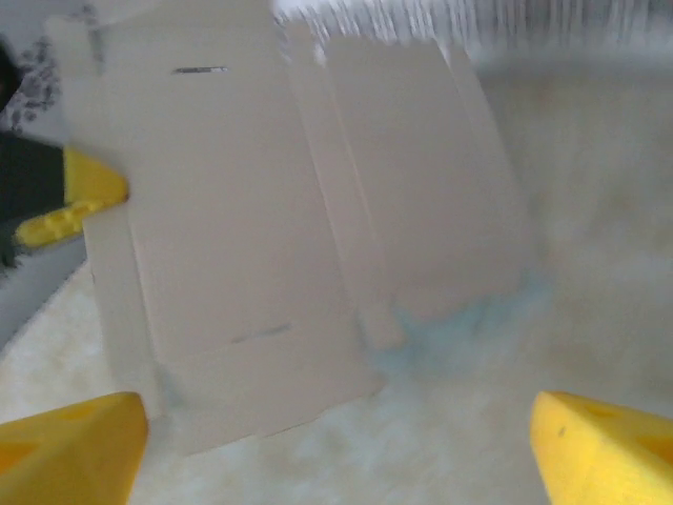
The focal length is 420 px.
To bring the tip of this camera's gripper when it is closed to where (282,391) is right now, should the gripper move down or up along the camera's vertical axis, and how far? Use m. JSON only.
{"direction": "down", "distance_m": 0.045}

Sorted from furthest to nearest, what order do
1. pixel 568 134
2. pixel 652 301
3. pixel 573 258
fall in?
pixel 568 134 → pixel 573 258 → pixel 652 301

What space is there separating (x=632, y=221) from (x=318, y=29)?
537mm

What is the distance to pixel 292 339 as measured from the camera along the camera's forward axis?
25.4 centimetres

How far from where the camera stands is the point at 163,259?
254mm

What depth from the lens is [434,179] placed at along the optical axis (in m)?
0.294

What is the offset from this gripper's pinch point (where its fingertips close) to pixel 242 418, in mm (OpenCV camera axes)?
(-55, 58, 146)

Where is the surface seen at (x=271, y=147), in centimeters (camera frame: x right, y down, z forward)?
(-4.4, -7.4, 28.0)

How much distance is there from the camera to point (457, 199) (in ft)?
0.966

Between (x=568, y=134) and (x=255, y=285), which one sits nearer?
(x=255, y=285)

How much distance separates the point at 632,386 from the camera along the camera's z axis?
0.283m

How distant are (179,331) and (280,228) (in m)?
0.088

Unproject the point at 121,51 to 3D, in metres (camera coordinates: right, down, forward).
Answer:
(-0.150, -0.144, 0.286)

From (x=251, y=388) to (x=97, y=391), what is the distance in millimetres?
317

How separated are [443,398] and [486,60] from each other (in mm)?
455

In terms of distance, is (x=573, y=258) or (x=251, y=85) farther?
(x=573, y=258)

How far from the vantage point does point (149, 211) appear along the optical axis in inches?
10.21

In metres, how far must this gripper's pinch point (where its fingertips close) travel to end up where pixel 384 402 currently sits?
0.262

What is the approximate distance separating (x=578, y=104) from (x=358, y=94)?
0.980 feet

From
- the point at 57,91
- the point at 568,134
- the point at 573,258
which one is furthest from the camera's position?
the point at 57,91

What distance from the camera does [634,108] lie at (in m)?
0.422

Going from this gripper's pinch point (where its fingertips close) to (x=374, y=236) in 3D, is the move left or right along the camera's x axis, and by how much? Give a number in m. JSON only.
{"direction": "right", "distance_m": 0.025}

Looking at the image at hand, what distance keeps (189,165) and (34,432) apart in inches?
8.76

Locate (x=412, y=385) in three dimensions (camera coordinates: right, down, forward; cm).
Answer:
(6.2, 10.5, 33.8)

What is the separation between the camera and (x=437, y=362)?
343mm

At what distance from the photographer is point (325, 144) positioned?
28.7 cm

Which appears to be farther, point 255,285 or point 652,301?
point 652,301
